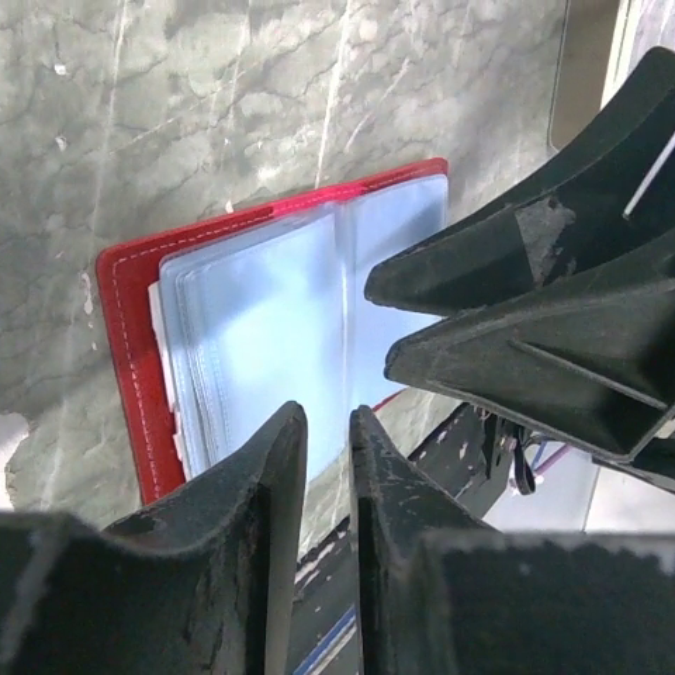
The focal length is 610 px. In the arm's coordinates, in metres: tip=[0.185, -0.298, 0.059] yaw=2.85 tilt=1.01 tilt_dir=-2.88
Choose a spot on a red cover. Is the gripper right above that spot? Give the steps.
Red cover: pixel (127, 263)
Going straight down, the gripper lands at: (194, 359)
Offset right in the picture: about -0.016 m
Offset up in the picture: about 0.032 m
Picture right, in the arm's axes = (cos(yaw), sin(yaw)) = (cos(2.85), sin(2.85)) = (-0.958, 0.287)
Picture up, in the arm's axes = (-sin(yaw), cos(yaw)) = (-0.287, -0.958)
Move = offset right * picture right + offset up * picture up = -0.016 * (-0.958, 0.287) + 0.032 * (-0.287, -0.958) = (0.006, -0.035) m
Target = tip + move = (0.185, -0.298) + (0.006, -0.035) = (0.191, -0.333) m
Distance to move = sqrt(0.006^2 + (-0.035)^2) = 0.036 m
Lined up (within 0.02 m)? 0.036 >= 0.02, so no
